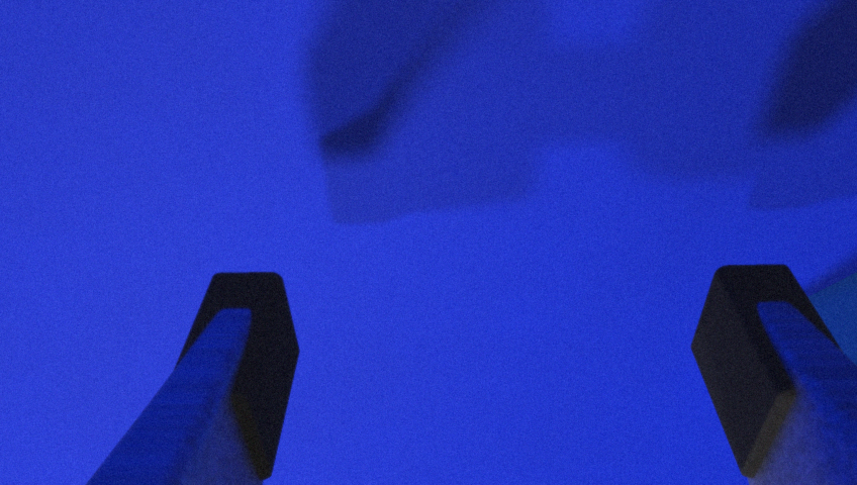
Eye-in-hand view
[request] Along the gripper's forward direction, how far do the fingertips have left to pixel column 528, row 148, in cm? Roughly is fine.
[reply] approx. 3 cm
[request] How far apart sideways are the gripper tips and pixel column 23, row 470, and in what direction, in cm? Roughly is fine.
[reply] left 12 cm
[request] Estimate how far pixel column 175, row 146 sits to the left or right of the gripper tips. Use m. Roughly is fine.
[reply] left 0.05 m
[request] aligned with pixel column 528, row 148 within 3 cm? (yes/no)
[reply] yes
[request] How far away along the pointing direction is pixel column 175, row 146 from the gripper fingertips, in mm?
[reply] approx. 26 mm
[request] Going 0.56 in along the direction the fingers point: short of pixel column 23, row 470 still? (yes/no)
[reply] yes
